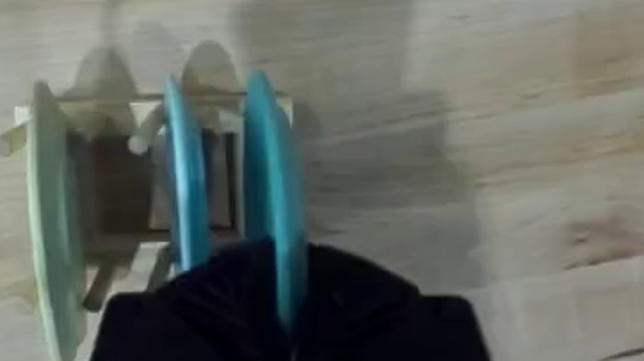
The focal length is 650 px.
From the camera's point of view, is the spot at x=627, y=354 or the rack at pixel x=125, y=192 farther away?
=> It's the spot at x=627, y=354.
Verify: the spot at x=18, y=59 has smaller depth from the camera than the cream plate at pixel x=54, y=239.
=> No.
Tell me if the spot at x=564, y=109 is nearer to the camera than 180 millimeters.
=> No.
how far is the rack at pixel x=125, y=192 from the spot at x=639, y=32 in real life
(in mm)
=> Estimated: 263 millimeters.
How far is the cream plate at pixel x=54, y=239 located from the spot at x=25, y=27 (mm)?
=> approx 133 millimeters
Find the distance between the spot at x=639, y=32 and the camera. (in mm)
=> I'd say 332 millimeters.
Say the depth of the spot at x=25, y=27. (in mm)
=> 295 millimeters or so.
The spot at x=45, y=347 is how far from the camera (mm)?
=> 330 millimeters or so.
